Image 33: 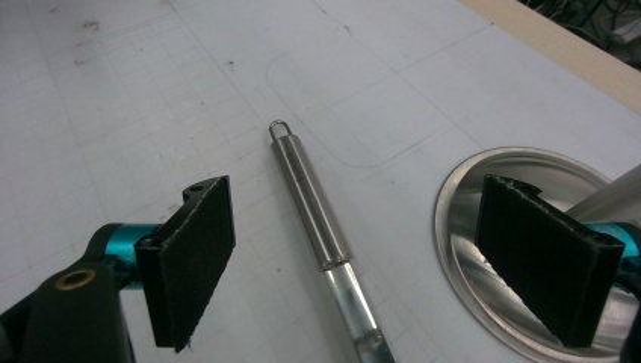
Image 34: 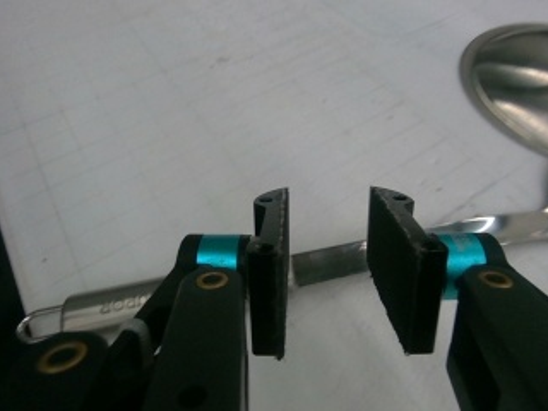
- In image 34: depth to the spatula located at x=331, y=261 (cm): 17
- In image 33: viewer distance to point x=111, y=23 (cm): 33
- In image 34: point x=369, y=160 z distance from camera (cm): 22
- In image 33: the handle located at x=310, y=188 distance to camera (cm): 21
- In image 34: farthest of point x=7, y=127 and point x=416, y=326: point x=7, y=127
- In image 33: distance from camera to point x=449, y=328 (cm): 18
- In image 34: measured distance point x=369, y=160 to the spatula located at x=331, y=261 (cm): 8
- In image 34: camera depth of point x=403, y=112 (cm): 24
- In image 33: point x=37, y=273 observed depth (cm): 20
